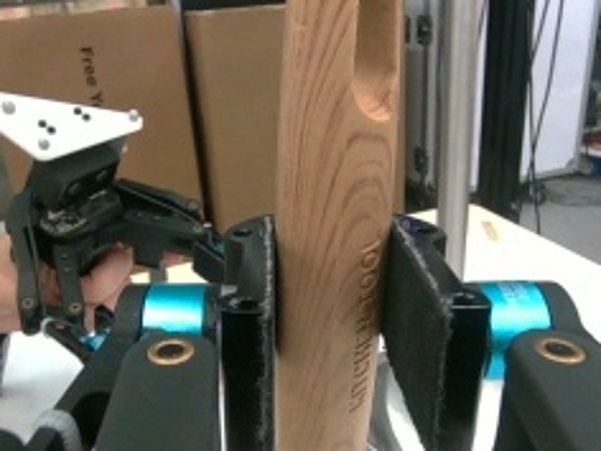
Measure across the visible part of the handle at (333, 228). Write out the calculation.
Real span ≈ 1.9 cm
Edge pixels: (279, 226), (389, 232)
Span in the image = √((389 - 279)² + (232 - 226)²) = 110 px
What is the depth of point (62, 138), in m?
0.289
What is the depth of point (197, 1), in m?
1.863
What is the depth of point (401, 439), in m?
0.361
